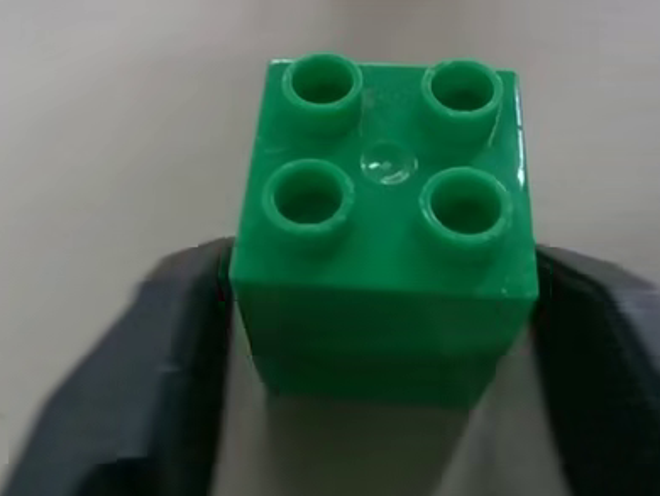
Range to the green cube at pixel <385, 222>? No need to be exact.
Answer: 8 cm
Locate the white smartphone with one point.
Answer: no white smartphone in view
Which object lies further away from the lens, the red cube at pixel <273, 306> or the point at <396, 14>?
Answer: not found
